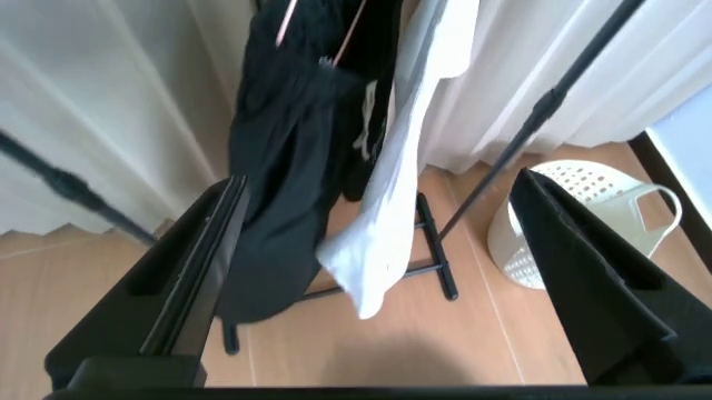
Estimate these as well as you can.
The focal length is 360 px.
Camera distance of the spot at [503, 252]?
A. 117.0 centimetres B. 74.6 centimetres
A
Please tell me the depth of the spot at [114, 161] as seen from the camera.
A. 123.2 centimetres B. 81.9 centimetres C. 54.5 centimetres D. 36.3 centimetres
B
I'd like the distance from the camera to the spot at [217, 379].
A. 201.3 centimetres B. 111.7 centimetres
B
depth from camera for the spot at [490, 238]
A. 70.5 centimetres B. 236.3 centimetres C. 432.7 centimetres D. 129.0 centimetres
D
